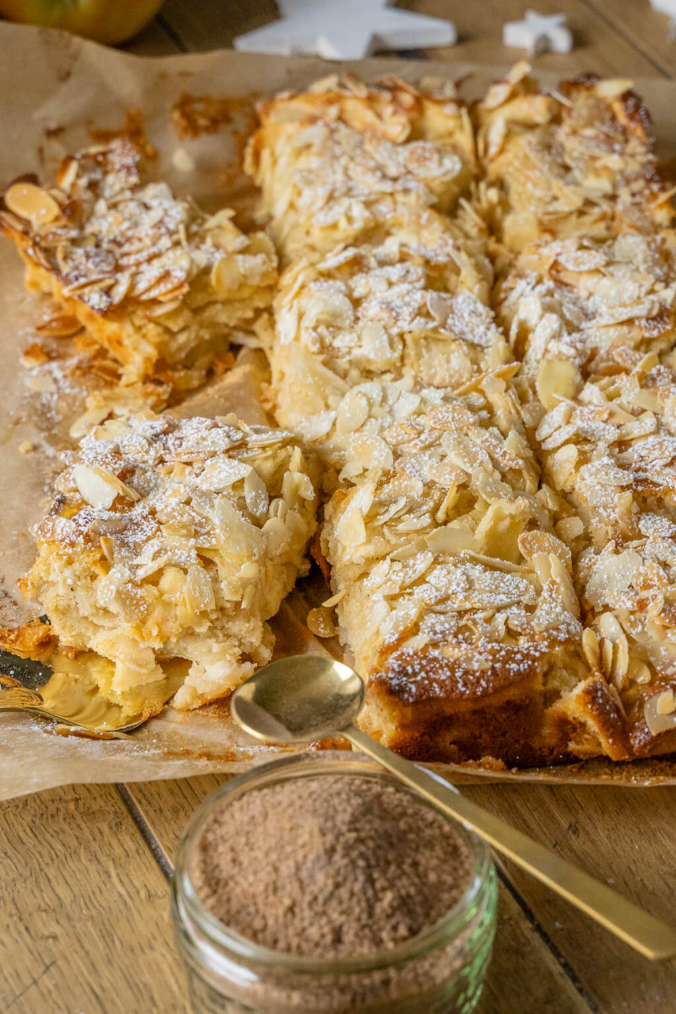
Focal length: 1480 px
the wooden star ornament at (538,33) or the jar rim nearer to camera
jar rim
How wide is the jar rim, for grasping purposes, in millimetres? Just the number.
64
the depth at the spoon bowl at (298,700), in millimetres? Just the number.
368
